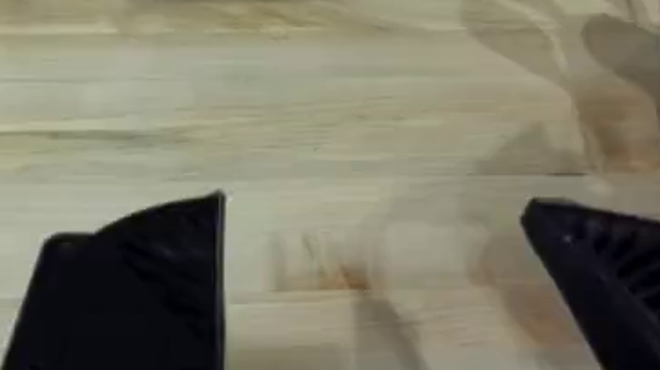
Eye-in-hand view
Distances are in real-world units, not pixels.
<question>How far does the spot at <64, 128> sit from the spot at <307, 28>? Tell me briefly.</question>
<answer>About 23.1cm apart.</answer>
<question>Give the depth of the spot at <307, 28> relative to the camera. Answer in a sentence.</question>
<answer>I'd say 59.5cm.</answer>
<question>Looking at this photo, what's the depth of the spot at <365, 50>? Answer in a sentence.</question>
<answer>The spot at <365, 50> sits about 59.8cm away.</answer>
<question>Are the camera and the spot at <15, 183> more than 80cm apart?</question>
<answer>no</answer>
<question>How far does the spot at <443, 274> lie from the point of view of this shot? Answer in a sentence.</question>
<answer>The camera is 54.8cm from the spot at <443, 274>.</answer>
<question>the depth at the spot at <350, 119>? Answer in a sentence.</question>
<answer>The spot at <350, 119> sits about 57.6cm away.</answer>
<question>Now find how far the spot at <443, 274> is from the spot at <15, 183>. Tell me briefly.</question>
<answer>Approximately 35.2cm.</answer>
